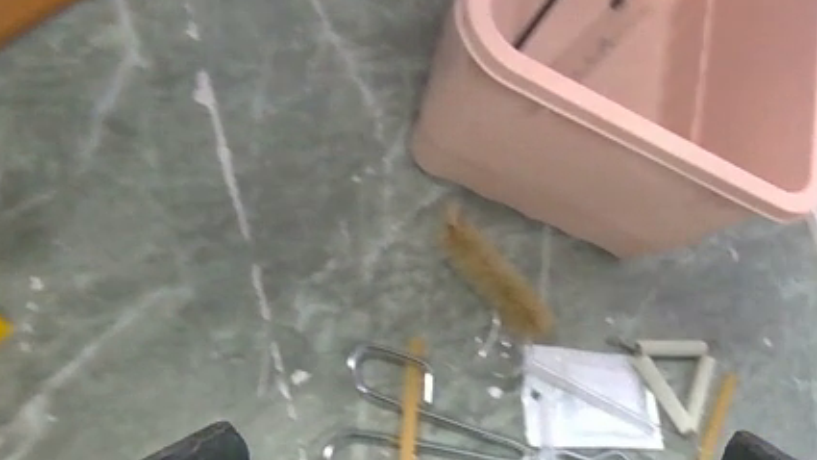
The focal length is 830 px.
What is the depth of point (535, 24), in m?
0.550
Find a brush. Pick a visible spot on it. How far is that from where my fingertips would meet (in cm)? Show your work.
Where the fingertips would meet: pixel (480, 440), depth ≈ 14.9 cm
Brush: pixel (473, 255), depth ≈ 47.3 cm
Ahead = object depth - fingertip depth = 47.3 - 14.9 = 32.4 cm
Right of the fingertips ≈ -1.7 cm
Down from the fingertips ≈ -6.7 cm
Straight-line distance = sqrt(ahead^2 + right^2 + down^2) = sqrt(32.4^2 + (-1.7)^2 + (-6.7)^2) = 33.1 cm
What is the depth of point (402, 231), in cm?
48.1
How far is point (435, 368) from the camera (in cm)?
46.7
